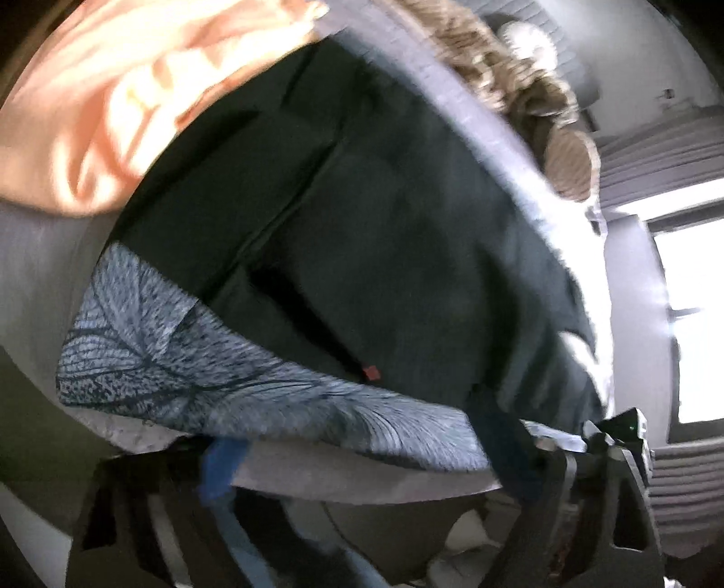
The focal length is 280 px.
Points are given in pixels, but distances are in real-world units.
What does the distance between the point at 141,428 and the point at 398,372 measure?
137mm

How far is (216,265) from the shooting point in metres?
0.105

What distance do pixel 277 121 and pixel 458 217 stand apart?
0.162 meters

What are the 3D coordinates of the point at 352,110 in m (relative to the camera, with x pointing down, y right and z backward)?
(-0.149, -0.009, -0.172)

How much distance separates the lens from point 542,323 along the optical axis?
0.226 meters

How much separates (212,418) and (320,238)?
9.8 centimetres

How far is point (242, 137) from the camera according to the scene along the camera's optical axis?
0.384ft

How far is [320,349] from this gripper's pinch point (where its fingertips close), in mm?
26

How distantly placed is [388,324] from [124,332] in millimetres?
130

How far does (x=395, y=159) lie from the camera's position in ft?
0.613

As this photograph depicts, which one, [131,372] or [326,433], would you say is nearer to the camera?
[131,372]

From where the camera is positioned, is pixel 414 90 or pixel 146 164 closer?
pixel 146 164

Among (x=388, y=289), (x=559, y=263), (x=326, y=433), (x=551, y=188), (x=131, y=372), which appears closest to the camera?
(x=131, y=372)

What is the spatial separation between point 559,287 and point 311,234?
1.378ft

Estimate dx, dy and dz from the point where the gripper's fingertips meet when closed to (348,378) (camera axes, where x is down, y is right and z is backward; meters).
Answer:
(0.000, -0.008, -0.006)

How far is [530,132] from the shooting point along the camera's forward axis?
1.573ft

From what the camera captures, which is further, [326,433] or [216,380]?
[326,433]

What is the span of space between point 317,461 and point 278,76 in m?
0.250

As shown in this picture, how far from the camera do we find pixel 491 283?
20.6 centimetres

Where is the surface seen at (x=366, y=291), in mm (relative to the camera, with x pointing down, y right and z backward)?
(-9, 1, -149)

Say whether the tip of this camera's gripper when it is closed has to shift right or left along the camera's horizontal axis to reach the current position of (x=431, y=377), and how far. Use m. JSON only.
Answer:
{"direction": "right", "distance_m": 0.041}

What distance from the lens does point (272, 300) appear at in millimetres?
120

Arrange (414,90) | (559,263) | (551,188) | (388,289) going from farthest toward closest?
(551,188), (559,263), (414,90), (388,289)

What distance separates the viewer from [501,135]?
39.8cm

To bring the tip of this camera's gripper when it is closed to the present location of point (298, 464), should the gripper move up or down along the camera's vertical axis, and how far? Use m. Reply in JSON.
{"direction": "down", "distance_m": 0.048}

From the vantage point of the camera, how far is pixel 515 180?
373mm

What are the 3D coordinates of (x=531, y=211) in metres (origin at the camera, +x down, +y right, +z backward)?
(-0.159, 0.272, -0.378)
